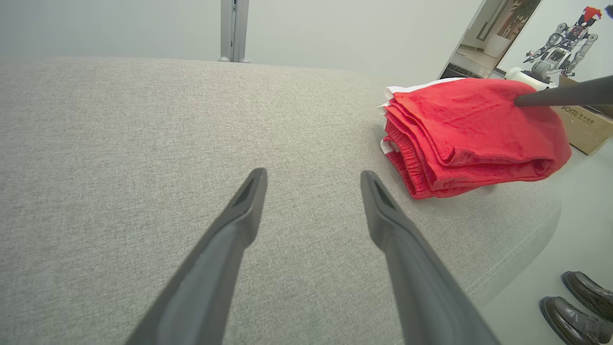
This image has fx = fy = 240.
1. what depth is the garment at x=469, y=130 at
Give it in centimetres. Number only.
24.7
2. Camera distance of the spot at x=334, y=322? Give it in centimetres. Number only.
16.6
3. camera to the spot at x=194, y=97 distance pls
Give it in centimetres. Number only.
28.8
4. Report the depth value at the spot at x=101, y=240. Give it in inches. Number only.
5.9
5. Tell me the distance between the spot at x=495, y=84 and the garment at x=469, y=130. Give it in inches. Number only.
2.6
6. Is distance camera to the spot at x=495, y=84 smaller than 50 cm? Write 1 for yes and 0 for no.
1
